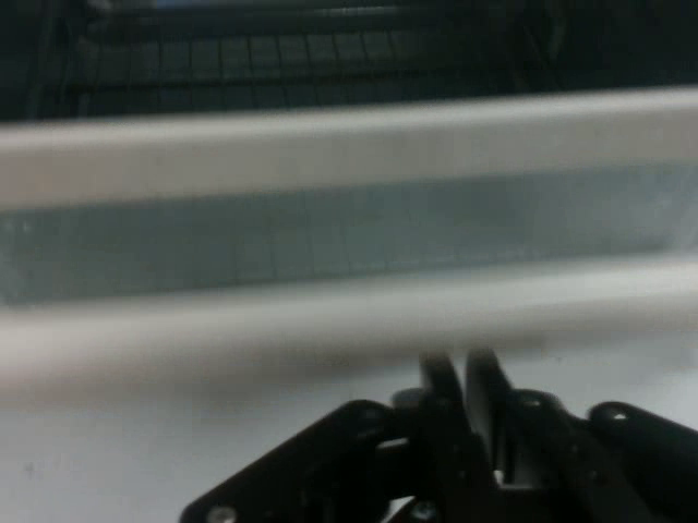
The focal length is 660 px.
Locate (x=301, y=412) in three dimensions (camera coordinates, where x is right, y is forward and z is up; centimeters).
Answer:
(-3.0, 41.4, -9.5)

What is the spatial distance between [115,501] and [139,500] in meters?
0.013

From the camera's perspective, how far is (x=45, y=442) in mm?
393

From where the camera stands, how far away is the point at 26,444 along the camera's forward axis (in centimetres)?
39.1

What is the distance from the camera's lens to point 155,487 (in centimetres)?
38.3

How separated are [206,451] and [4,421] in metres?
0.122

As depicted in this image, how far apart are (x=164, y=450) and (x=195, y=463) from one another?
0.021 meters

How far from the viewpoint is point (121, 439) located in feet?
1.306

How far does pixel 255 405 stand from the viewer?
0.415 m

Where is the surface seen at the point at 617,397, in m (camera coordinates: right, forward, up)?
(0.173, 0.430, -0.088)

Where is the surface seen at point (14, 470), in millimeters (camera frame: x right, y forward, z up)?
(-192, 382, -121)

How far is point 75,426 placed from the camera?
40.1cm

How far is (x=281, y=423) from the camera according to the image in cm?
40.9

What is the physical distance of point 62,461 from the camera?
1.273 ft

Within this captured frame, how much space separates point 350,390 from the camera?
1.390 feet
